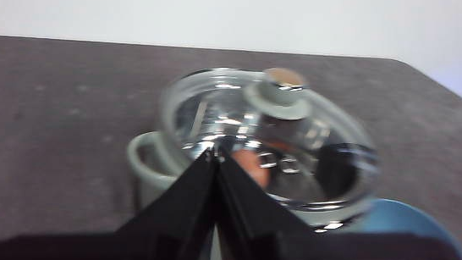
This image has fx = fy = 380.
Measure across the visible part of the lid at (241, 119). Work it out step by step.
True span ≈ 23.8 cm
Edge pixels: (166, 90), (376, 172)
Apparent span = √((376 − 166)² + (172 − 90)²) = 225 px
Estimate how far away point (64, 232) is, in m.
0.40
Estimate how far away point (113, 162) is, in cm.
50.4
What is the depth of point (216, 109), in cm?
48.6
